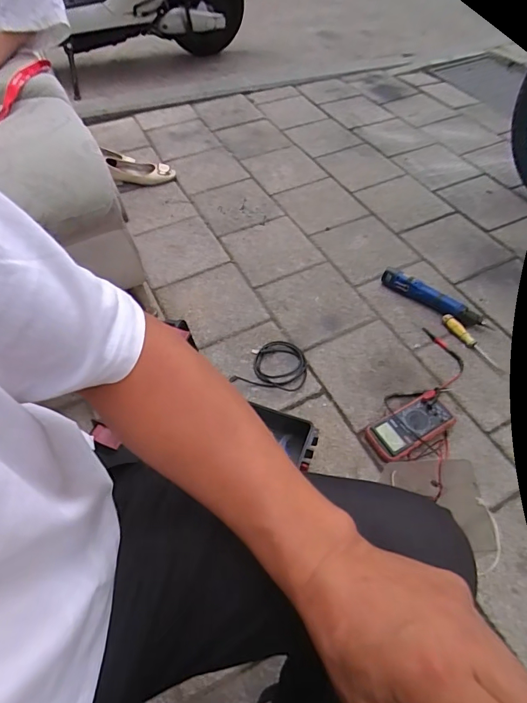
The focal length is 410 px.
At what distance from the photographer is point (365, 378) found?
0.978 m

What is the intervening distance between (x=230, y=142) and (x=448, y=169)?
0.817 metres

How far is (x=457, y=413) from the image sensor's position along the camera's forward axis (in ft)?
2.969

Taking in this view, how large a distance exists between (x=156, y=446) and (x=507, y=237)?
4.335 ft

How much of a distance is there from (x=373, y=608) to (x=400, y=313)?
932 millimetres

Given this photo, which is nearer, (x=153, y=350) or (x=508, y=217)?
(x=153, y=350)

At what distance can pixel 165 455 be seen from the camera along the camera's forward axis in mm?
287

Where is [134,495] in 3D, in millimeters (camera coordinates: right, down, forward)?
(-118, 131, 375)

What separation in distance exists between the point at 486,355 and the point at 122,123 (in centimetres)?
156.5

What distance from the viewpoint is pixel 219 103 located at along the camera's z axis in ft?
6.075

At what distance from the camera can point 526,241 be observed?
4.034ft

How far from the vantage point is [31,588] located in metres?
0.223

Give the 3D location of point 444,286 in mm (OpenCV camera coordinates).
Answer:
(492, -175, 1122)

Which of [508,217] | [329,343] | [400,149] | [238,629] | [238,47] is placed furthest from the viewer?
[238,47]

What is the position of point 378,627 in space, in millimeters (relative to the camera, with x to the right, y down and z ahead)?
(61, 148, 221)

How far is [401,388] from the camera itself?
0.951m

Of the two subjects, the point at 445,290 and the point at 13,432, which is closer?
the point at 13,432

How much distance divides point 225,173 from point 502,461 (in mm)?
1250

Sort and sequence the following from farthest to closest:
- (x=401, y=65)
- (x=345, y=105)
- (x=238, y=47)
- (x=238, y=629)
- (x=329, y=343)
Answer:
(x=238, y=47) → (x=401, y=65) → (x=345, y=105) → (x=329, y=343) → (x=238, y=629)

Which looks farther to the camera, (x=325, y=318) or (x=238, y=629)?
(x=325, y=318)

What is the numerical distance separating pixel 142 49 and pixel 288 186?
3.862 feet

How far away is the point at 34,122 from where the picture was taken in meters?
0.796

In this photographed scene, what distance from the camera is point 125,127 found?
1646 mm
